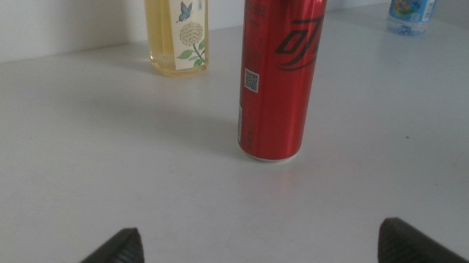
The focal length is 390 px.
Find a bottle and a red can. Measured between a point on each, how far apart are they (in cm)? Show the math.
Bottle: at (176, 17), depth: about 40.9 cm
Red can: at (282, 21), depth: about 25.1 cm
Gap across the image: about 11.4 cm
Depth gap = 40.9 - 25.1 = 15.8 cm
Distance = sqrt(gap across the image^2 + depth gap^2) = sqrt(11.4^2 + 15.8^2) = 19.5 cm
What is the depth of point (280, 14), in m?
0.248
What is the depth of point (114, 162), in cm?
30.6
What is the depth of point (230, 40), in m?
0.557
